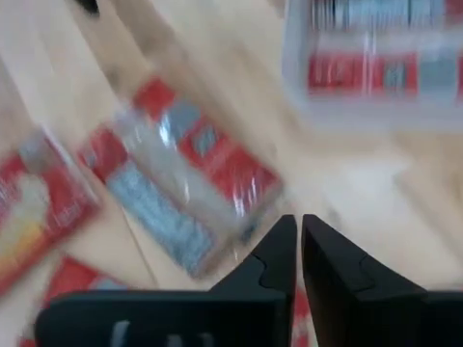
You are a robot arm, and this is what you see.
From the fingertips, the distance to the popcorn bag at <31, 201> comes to 27 centimetres.
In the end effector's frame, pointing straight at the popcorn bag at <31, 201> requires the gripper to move down.
